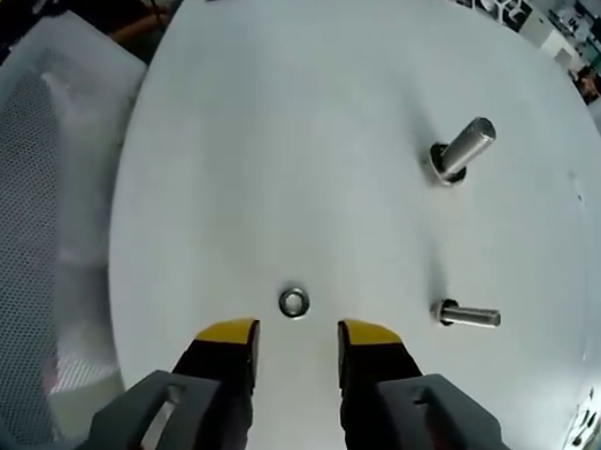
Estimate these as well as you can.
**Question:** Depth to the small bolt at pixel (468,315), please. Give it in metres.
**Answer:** About 0.116 m from the camera.

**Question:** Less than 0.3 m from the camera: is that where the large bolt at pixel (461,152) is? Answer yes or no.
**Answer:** Yes.

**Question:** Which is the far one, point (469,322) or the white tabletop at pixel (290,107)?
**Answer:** The white tabletop at pixel (290,107), by depth.

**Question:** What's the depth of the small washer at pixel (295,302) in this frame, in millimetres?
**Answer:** Depth: 148 mm.

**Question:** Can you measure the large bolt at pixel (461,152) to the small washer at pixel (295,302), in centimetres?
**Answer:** About 14.7 cm, straight-line.

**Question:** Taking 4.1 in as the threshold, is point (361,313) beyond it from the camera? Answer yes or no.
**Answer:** Yes.

